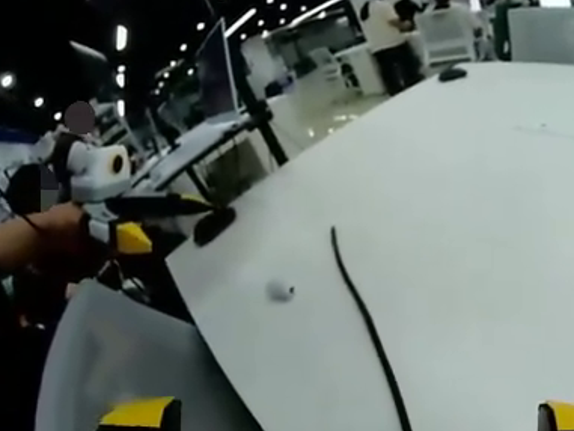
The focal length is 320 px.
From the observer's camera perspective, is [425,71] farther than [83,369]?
Yes

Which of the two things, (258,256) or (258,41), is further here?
(258,41)

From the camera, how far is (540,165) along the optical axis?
33.4 cm

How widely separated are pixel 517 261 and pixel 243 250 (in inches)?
15.55

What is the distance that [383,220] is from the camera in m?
0.399

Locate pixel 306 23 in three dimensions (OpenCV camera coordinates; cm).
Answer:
(19.6, -358.3, 516.6)

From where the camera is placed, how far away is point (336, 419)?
209mm

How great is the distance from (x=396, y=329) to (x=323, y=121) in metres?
4.114

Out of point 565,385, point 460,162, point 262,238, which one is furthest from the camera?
point 262,238

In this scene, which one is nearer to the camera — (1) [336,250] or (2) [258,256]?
(1) [336,250]

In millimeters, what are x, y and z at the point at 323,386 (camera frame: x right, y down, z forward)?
(27, 145, 242)

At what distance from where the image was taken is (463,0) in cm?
251.9

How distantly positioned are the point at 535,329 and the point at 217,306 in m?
0.375

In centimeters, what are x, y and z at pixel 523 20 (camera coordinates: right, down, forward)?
(78.6, -75.1, 75.0)

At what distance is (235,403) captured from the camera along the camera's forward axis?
0.287m

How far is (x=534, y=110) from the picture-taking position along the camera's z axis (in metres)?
0.470

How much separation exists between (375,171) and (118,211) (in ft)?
1.340

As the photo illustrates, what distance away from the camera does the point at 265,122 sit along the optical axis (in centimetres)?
85.5

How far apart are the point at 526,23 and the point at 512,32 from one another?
70 mm

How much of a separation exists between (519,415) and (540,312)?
0.302ft

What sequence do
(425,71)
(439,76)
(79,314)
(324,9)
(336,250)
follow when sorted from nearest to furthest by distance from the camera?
(79,314)
(336,250)
(439,76)
(425,71)
(324,9)

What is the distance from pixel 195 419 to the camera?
0.254 meters

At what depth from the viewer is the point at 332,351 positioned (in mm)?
269
